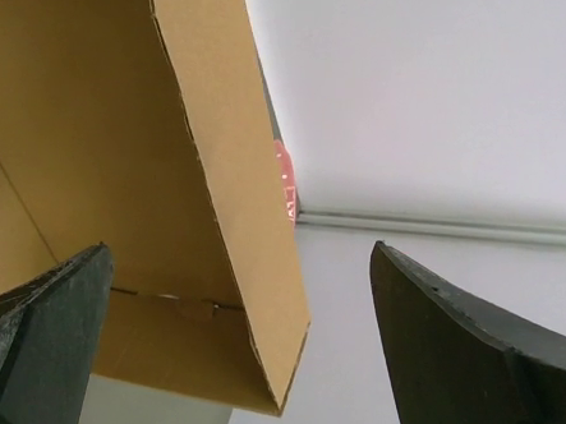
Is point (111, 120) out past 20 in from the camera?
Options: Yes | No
No
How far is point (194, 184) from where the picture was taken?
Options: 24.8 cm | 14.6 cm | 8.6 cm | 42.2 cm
24.8 cm
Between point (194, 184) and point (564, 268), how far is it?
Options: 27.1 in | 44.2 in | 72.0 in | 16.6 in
27.1 in
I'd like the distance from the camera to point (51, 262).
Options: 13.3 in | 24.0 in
13.3 in
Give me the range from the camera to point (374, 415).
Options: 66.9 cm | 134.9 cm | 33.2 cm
66.9 cm
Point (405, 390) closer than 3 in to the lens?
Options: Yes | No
No
